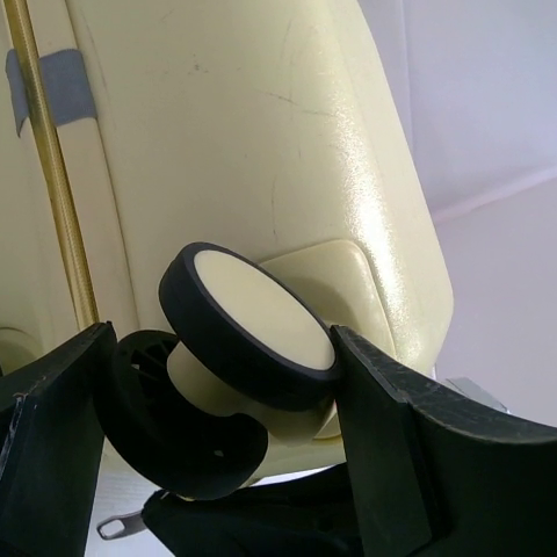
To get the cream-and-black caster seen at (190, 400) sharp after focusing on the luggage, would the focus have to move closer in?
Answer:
yes
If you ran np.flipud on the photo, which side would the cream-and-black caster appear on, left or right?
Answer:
left
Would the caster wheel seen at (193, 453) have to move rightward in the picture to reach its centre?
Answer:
yes
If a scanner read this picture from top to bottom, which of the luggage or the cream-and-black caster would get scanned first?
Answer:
the luggage
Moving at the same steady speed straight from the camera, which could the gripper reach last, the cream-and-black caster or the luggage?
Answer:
the luggage
